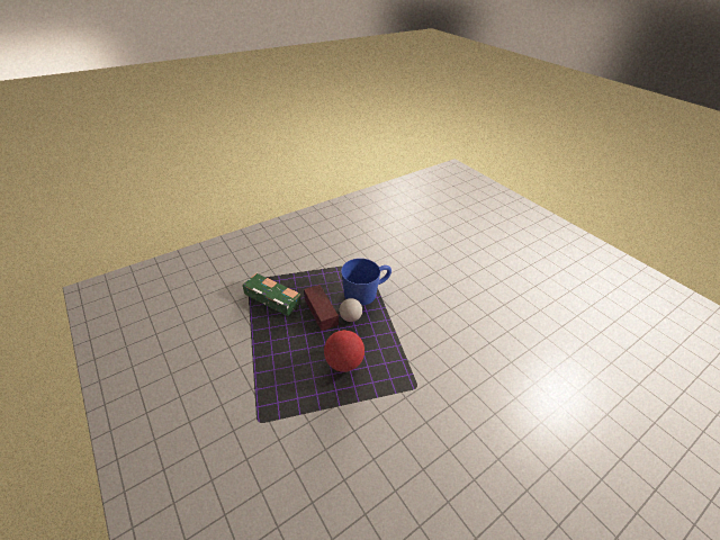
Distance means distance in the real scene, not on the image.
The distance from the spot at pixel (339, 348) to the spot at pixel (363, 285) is 5.9 inches.
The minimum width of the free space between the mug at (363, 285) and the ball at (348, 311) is 0.4 inches.
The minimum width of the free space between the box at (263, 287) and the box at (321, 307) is 0.4 inches.
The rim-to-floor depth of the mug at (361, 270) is 2.2 inches.
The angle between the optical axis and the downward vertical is 48 deg.
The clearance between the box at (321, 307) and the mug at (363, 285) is 1.5 inches.
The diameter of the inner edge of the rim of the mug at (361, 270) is 2.9 inches.
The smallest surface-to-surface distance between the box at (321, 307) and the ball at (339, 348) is 1.8 inches.
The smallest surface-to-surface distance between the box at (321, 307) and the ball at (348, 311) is 0.3 inches.
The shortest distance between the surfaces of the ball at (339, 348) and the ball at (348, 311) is 1.9 inches.
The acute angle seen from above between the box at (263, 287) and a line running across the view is 31 deg.
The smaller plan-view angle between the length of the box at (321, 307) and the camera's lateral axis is 64 deg.
